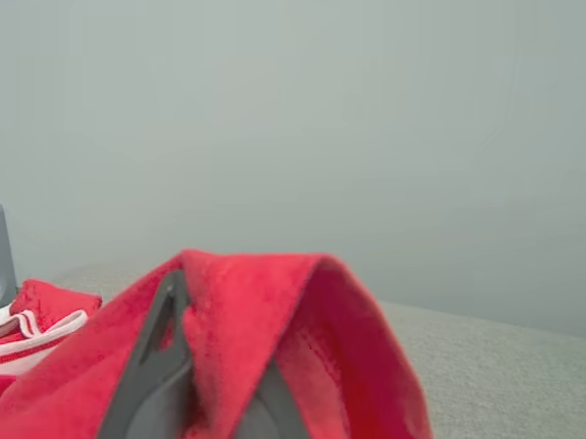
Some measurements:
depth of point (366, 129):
63.3 centimetres
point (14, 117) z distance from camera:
68.9 centimetres
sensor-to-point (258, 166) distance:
67.0 centimetres
